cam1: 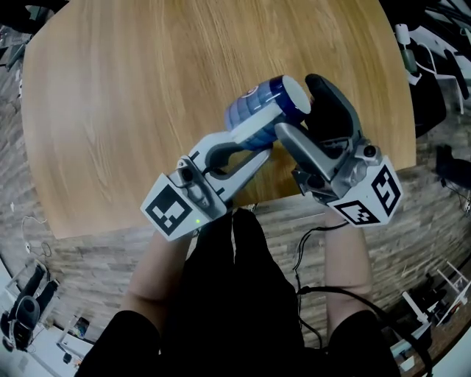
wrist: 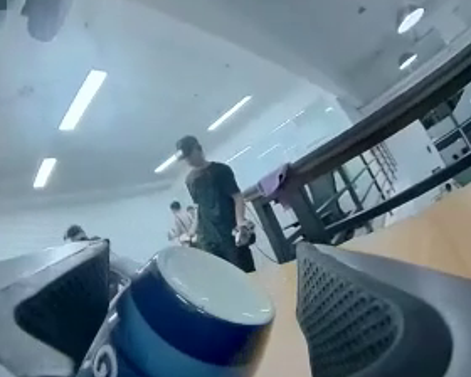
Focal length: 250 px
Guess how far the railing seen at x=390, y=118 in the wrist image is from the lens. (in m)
Looks like 0.65 meters.
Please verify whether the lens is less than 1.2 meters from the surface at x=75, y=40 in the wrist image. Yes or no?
no
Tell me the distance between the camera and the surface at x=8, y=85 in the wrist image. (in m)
Maybe 2.38 meters.
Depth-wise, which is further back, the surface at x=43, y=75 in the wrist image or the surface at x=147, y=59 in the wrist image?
I think the surface at x=147, y=59 in the wrist image.
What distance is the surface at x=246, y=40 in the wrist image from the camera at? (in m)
Estimated at 1.91 meters.
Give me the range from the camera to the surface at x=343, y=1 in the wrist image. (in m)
Its depth is about 3.29 meters.
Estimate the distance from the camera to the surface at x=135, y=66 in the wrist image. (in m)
About 3.32 meters.
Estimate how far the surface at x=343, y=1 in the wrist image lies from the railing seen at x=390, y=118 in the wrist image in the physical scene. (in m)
roughly 4.08 meters
